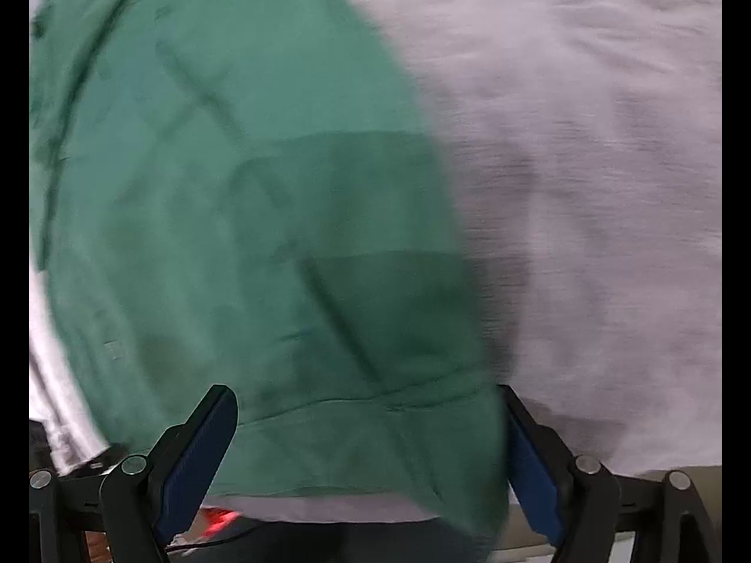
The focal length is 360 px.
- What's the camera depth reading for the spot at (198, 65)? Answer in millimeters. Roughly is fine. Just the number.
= 113
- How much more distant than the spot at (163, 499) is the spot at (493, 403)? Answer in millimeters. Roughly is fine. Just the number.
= 33
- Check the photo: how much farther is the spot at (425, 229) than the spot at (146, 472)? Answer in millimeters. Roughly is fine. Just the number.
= 32
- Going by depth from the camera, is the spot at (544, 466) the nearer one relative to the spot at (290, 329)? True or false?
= true
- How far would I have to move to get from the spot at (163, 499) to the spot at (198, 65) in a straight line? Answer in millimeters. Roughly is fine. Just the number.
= 148
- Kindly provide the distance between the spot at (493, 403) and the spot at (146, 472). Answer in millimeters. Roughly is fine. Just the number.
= 93
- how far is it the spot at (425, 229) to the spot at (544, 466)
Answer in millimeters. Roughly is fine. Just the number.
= 68
